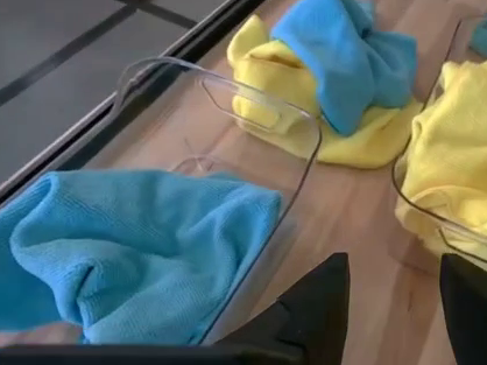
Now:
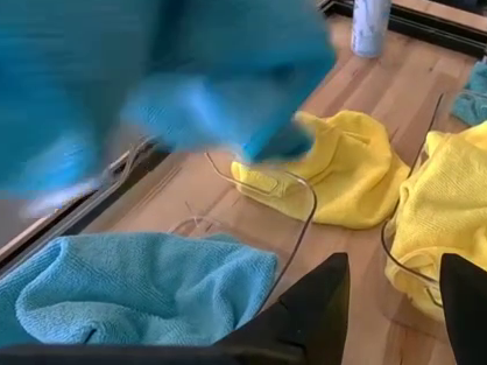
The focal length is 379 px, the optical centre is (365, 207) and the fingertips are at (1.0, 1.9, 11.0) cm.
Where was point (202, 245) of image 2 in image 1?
[202, 183]
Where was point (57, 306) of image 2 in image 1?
[52, 243]
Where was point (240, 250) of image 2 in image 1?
[242, 188]
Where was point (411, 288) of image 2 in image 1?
[423, 229]
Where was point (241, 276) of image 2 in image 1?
[243, 215]
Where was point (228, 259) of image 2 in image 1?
[229, 197]
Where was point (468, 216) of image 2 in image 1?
[486, 153]
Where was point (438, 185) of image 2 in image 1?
[454, 120]
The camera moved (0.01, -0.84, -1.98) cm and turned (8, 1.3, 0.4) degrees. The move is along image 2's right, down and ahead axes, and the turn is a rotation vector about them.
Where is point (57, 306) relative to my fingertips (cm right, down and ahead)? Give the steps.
Match in image 1: (52, 243)
Lens distortion: small
Without the rotation = (52, 243) rotated by (-8, -1.3, -0.4) degrees = (30, 301)
Shift in x = 30 - 57 = -27 px
Pixels from centre = 30 - 365 = -335 px
Depth = (focal length · move right - pixels from centre · move ahead) / shift = (379 · 0.01 - (-335) · (-1.98)) / (-27) = (3.79 - 663.3) / (-27) = -659.51 / (-27) = 24.4 cm
Right of the camera ≈ -20.1 cm
Down from the camera ≈ 6.4 cm
Offset = (right, down, depth) - fingertips = (-20.1, 6.4, 24.4) - (1.0, 1.9, 11.0) = (-21.1, 4.5, 13.4) cm
Would the fingertips close on that exact spot? no
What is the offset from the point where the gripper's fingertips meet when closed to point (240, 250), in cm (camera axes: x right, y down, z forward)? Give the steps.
Match in image 1: (242, 188)
Lens distortion: small
Without the rotation = (242, 188) rotated by (-8, -1.3, -0.4) degrees = (232, 242)
Shift in x = 232 - 240 = -8 px, too small to triangulate
Depth ≈ 30.2 cm
Right of the camera = (x - centre x) · depth / focal length = (240 - 365) · 30.2 / 379 = -10.0 cm
Down from the camera = (y - centre y) · depth / focal length = (250 - 207) · 30.2 / 379 = 3.4 cm
Offset = (right, down, depth) - fingertips = (-10.0, 3.4, 30.2) - (1.0, 1.9, 11.0) = (-11.0, 1.5, 19.2) cm
Would the fingertips close on that exact spot? no
